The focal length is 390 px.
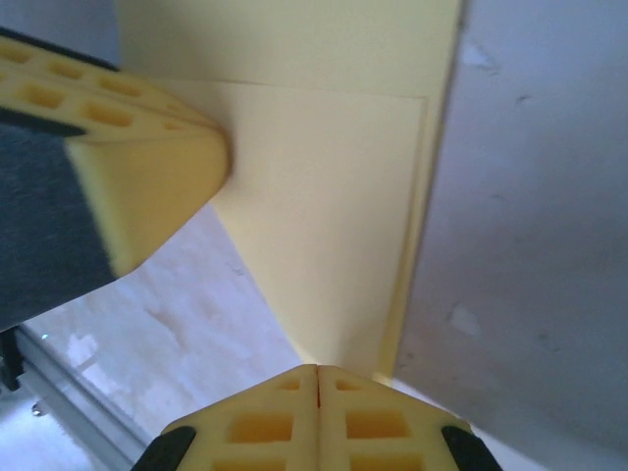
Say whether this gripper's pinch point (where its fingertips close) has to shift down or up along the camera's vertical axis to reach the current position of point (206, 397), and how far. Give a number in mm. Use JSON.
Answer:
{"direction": "down", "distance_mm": 29}

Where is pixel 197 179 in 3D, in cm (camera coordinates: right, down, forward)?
(-2.9, -1.5, 9.7)

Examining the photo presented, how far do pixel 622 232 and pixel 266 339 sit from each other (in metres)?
0.095

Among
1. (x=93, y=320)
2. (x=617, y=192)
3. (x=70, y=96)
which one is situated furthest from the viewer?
(x=93, y=320)

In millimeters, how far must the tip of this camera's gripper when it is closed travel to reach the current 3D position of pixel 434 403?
30

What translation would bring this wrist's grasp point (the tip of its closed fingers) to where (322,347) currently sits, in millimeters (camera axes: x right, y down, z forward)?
(2, -4, 17)

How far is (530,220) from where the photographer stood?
0.071m

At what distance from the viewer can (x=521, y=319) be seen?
0.077 meters

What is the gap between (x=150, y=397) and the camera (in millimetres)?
184

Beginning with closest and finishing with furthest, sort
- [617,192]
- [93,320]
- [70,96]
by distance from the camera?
[617,192]
[70,96]
[93,320]

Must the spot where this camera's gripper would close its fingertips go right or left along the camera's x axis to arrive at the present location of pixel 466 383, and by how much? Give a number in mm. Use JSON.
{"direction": "right", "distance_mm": 35}

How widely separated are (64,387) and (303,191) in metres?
0.253

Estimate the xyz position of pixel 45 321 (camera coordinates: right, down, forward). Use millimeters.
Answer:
(-164, 50, 234)

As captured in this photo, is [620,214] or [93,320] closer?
[620,214]

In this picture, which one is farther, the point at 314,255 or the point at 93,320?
the point at 93,320

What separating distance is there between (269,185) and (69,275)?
51 mm

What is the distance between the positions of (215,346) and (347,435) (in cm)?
8.7

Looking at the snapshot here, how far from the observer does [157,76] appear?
0.114 m

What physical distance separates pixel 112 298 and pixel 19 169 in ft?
0.391

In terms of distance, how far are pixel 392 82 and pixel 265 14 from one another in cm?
3.5

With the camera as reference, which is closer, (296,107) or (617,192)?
(617,192)

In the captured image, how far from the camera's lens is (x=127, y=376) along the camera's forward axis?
19.2 centimetres

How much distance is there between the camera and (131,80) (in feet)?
0.343

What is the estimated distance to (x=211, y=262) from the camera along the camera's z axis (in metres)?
0.127

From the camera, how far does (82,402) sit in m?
0.244

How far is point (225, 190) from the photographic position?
0.113 meters

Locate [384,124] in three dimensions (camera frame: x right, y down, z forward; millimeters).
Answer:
(15, -24, 81)
